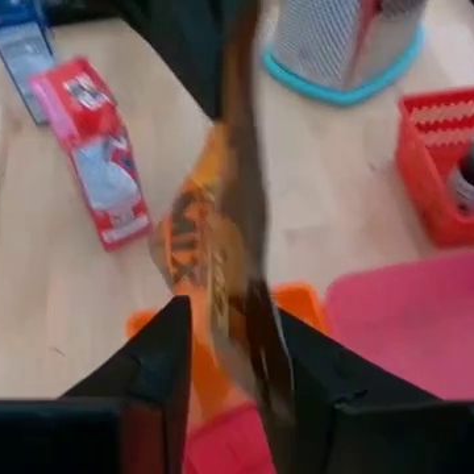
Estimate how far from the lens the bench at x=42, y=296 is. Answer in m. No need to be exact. 0.32 meters
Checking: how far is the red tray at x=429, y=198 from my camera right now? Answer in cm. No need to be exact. 30 centimeters
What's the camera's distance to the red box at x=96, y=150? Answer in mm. 252 millimeters
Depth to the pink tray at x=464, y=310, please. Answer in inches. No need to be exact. 11 inches
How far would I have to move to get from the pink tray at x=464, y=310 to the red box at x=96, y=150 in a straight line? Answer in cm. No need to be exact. 27 centimeters
